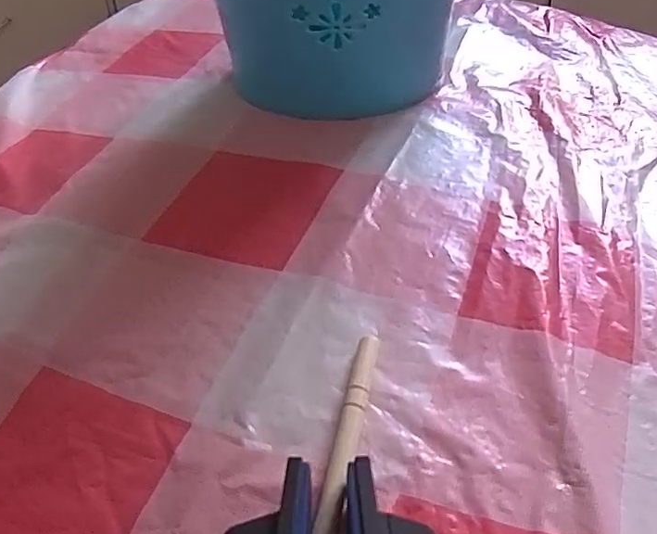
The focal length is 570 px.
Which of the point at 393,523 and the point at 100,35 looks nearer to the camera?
the point at 393,523

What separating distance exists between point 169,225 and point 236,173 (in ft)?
0.12

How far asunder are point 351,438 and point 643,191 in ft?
0.51

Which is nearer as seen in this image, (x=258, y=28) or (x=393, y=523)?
(x=393, y=523)

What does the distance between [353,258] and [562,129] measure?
0.401 ft

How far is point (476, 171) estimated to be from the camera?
0.21 metres

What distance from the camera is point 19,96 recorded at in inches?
11.20

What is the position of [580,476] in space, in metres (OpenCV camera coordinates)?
(0.062, 0.049, 0.122)

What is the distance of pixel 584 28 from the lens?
1.022 feet

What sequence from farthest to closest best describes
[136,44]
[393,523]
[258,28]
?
1. [136,44]
2. [258,28]
3. [393,523]

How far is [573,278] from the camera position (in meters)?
0.17

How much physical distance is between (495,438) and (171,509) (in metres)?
0.08

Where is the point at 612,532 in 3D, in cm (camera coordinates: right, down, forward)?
(6.7, 6.0, 11.1)

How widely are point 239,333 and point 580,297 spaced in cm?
10.3

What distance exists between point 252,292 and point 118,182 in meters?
0.09

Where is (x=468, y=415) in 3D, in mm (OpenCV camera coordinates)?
(36, 37, 137)

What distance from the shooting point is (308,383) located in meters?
0.15

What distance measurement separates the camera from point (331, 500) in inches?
4.78

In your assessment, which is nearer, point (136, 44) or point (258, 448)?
point (258, 448)

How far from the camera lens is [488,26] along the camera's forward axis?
310 mm

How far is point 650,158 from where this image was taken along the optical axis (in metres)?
0.22

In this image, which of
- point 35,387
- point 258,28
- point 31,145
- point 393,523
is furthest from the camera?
point 31,145

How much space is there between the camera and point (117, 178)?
22.1 cm
